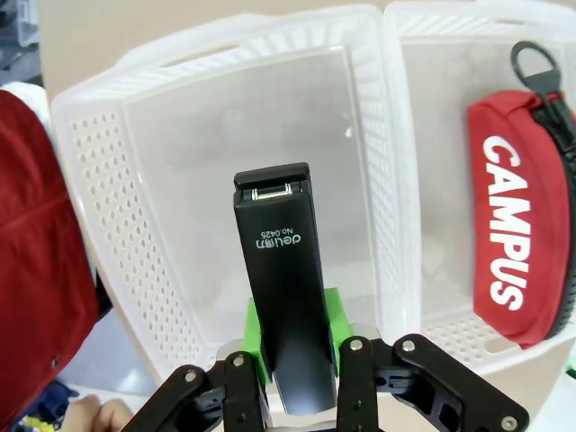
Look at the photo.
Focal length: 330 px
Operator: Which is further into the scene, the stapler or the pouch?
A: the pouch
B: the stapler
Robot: A: the pouch
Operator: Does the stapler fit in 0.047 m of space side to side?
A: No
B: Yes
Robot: B: Yes
